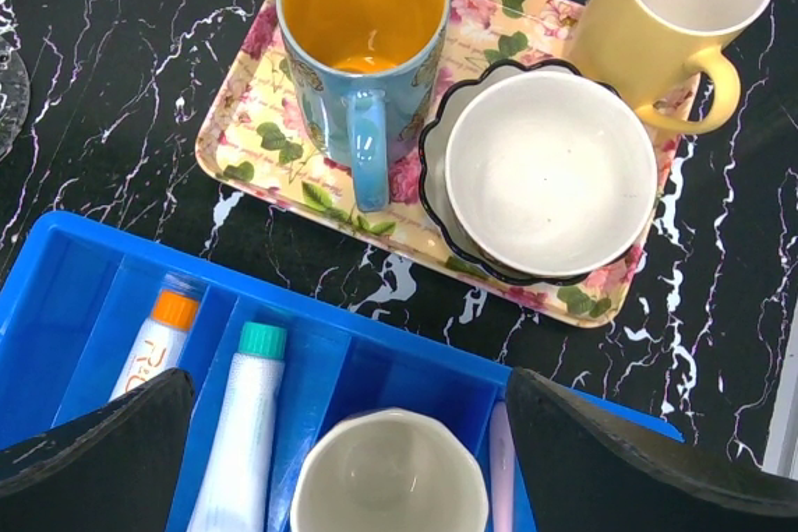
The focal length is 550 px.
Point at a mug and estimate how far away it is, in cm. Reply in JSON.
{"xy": [653, 30], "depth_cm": 28.1}
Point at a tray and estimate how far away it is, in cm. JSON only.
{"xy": [501, 18], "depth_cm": 38.6}
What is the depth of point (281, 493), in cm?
33.3
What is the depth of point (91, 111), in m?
0.38
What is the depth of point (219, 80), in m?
0.39
